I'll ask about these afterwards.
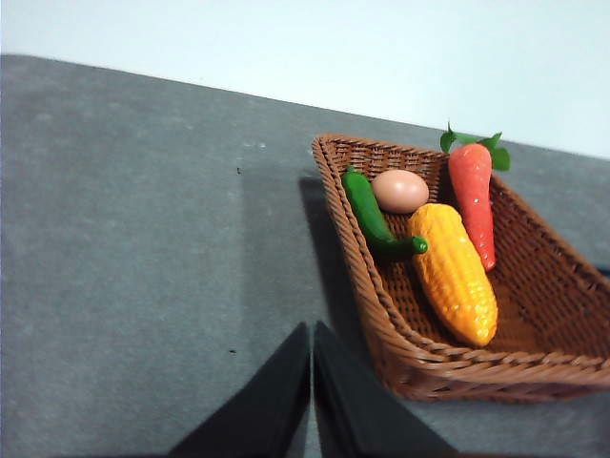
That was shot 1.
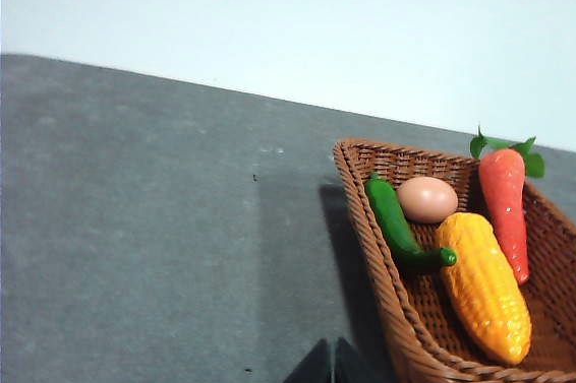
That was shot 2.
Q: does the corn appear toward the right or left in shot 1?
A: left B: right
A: B
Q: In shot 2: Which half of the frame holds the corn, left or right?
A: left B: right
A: B
